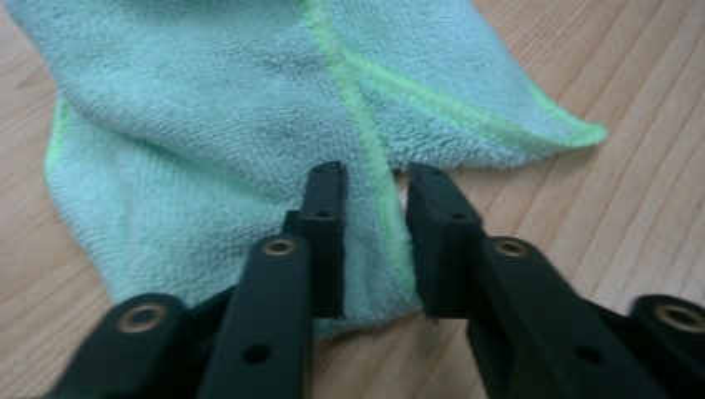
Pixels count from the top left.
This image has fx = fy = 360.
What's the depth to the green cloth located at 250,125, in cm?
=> 10
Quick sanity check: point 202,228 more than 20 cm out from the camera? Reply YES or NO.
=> NO
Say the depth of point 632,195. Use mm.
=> 115
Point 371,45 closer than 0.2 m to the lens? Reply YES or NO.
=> YES
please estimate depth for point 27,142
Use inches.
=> 5
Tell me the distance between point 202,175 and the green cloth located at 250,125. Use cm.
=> 2
